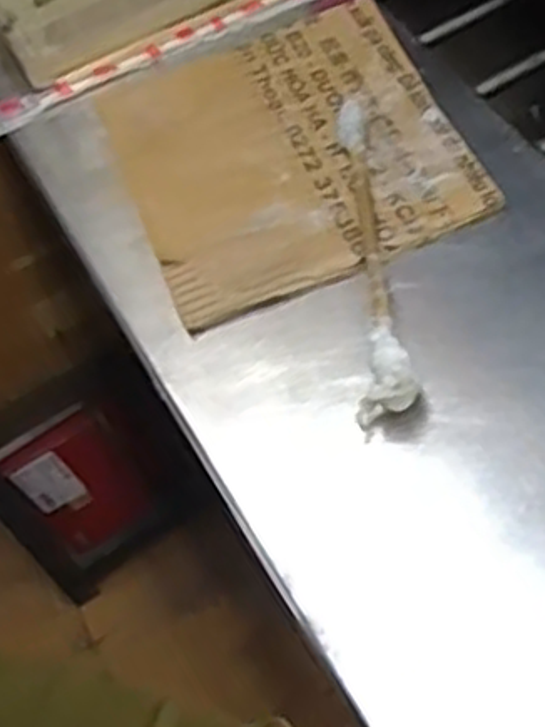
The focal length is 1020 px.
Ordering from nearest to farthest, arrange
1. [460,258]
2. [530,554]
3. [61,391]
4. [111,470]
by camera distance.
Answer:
[530,554] → [460,258] → [61,391] → [111,470]

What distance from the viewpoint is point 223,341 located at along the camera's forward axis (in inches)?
19.83

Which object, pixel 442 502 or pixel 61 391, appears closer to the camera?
pixel 442 502

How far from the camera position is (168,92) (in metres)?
0.610

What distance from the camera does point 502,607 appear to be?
1.326ft

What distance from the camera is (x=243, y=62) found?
609mm

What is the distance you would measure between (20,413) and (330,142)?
1.826 feet

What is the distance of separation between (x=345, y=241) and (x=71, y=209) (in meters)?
0.160

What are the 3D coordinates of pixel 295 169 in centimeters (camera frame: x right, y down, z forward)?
(1.2, -10.6, 55.0)

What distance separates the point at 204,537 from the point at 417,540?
34.60 inches

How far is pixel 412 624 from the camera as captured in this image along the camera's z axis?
1.348 ft

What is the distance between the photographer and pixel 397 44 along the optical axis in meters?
0.592

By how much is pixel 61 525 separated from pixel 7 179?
559mm

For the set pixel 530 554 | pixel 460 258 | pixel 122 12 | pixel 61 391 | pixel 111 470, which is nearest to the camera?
pixel 530 554

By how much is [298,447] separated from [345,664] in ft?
0.324

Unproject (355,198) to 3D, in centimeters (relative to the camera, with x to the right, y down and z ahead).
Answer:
(4.3, -8.7, 52.9)

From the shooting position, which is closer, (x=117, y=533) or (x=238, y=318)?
(x=238, y=318)

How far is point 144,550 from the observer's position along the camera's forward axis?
51.11 inches

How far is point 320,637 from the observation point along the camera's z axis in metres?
0.415

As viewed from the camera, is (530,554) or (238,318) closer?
(530,554)

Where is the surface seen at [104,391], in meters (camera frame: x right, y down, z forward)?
(-0.170, 0.027, 1.074)

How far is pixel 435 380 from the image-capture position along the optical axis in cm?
46.8

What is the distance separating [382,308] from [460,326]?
39 millimetres
